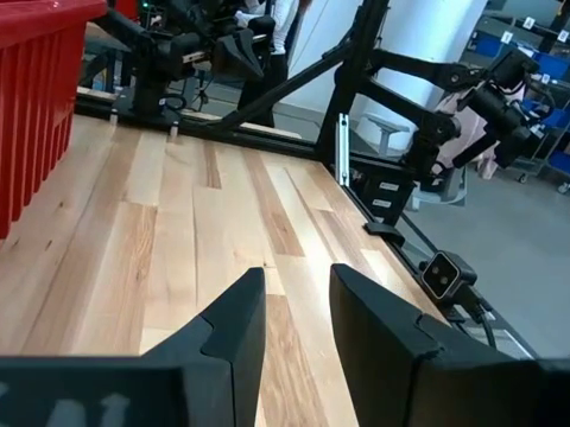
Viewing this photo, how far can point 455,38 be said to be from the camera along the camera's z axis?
11.467 feet

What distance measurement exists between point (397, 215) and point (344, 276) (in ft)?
2.89

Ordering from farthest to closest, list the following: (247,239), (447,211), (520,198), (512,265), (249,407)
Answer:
(520,198)
(447,211)
(512,265)
(247,239)
(249,407)

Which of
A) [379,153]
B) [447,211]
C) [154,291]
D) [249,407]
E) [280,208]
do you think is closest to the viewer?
[249,407]

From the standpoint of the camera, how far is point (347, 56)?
0.73 metres

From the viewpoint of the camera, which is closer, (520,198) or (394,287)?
(394,287)

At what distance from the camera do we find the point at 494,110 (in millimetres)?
762

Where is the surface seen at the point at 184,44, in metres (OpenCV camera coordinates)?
(-0.144, -0.242, 0.544)

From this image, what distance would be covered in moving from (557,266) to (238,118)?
2907 mm

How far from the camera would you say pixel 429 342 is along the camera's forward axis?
0.06 m

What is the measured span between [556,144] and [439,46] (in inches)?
81.18

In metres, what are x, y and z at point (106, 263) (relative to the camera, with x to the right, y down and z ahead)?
(-0.170, 0.048, 0.356)

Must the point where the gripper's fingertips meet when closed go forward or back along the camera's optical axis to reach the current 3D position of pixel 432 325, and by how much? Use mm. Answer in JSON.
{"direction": "back", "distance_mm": 39}

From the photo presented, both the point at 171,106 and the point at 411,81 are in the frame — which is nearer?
the point at 171,106

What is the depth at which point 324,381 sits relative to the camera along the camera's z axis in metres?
0.32

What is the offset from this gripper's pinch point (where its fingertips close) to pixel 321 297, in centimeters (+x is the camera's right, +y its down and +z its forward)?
(3.4, 7.0, 30.5)

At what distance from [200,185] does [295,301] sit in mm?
255

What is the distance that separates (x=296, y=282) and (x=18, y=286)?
0.854ft

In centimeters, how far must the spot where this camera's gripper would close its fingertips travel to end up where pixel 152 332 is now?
23.6

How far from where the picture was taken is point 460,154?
2.809 ft

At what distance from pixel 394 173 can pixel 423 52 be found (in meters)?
3.11

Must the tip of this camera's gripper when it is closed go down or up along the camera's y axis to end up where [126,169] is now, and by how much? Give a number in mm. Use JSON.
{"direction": "up", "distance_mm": 84}

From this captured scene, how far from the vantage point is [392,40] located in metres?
3.53

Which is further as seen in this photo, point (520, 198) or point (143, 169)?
point (520, 198)

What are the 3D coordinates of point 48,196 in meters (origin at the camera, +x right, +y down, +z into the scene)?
(-0.270, -0.020, 0.423)

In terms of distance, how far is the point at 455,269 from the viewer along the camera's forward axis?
44.8cm

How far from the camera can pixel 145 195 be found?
492 millimetres
